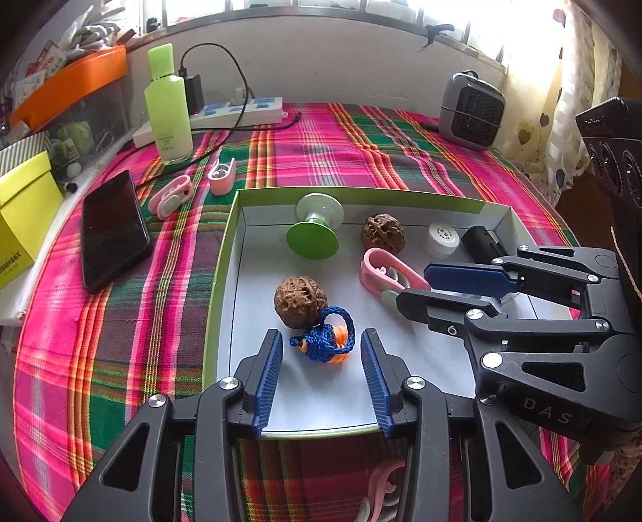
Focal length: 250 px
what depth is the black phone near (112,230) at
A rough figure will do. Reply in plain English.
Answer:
That's 16 cm.
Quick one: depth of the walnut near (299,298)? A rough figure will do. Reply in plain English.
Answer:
Somewhere near 12 cm.
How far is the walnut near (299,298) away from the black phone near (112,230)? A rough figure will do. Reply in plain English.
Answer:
roughly 19 cm
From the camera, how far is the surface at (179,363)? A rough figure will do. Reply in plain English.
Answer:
Roughly 12 cm from the viewpoint.
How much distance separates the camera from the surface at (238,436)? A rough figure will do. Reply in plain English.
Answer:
Close to 6 cm.
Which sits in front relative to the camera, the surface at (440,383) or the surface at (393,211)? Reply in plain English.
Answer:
Looks like the surface at (440,383).
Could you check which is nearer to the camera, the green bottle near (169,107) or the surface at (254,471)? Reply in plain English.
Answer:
the surface at (254,471)
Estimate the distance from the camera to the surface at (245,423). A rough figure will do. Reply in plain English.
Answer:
The surface at (245,423) sits about 6 cm away.
